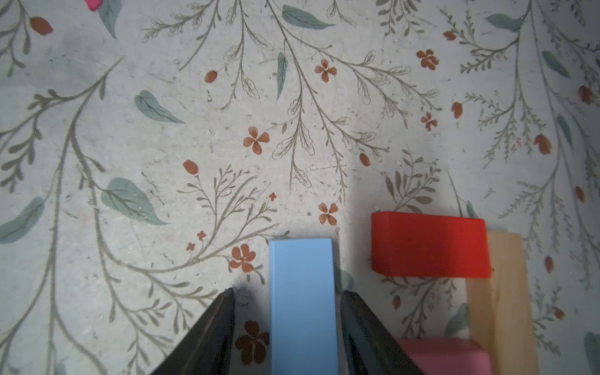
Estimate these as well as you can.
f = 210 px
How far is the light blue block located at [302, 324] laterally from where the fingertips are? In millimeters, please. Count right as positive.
+4
